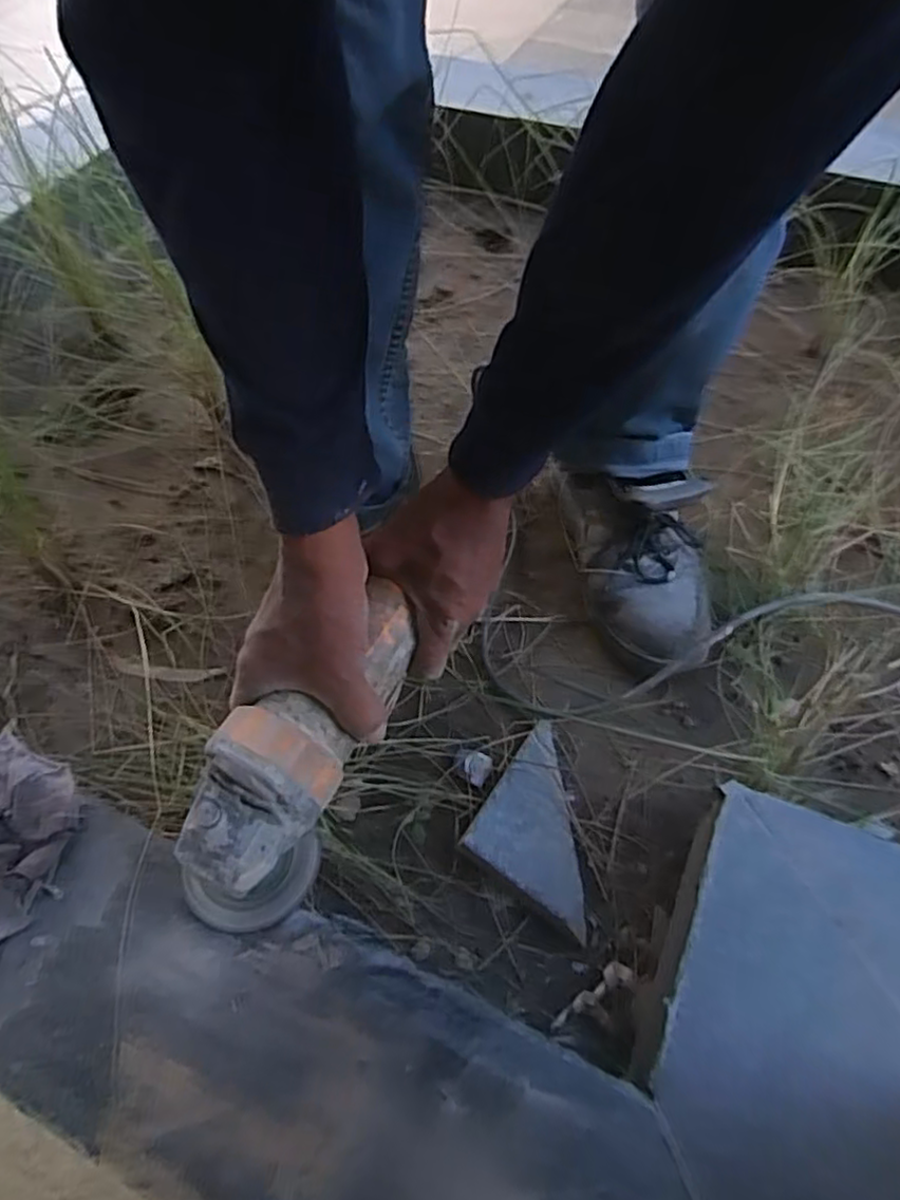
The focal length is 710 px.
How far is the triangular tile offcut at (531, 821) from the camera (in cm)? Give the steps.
Opposite edges: (544, 722), (581, 946)
Physical span ≈ 17.6 cm
Apparent span = √((581 − 544)² + (946 − 722)²) = 227 px
Distance from the camera = focal length × physical span ÷ apparent span = 710 × 17.6 ÷ 227 = 55.0 cm
